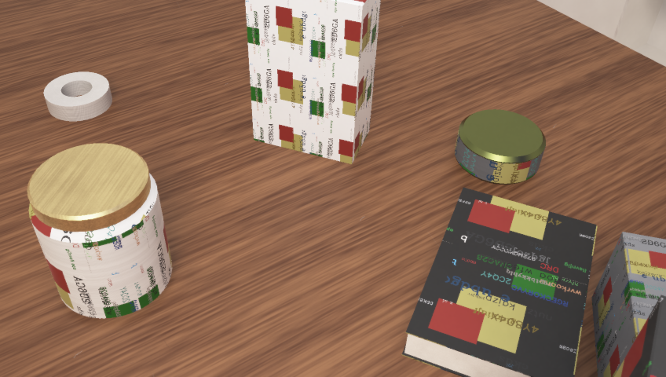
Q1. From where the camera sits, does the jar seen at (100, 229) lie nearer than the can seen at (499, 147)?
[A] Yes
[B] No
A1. [A]

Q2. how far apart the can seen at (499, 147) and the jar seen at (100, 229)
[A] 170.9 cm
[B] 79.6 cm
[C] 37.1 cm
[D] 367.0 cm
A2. [C]

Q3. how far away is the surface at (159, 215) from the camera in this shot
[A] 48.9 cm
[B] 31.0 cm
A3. [A]

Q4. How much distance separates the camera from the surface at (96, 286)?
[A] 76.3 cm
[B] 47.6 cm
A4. [B]

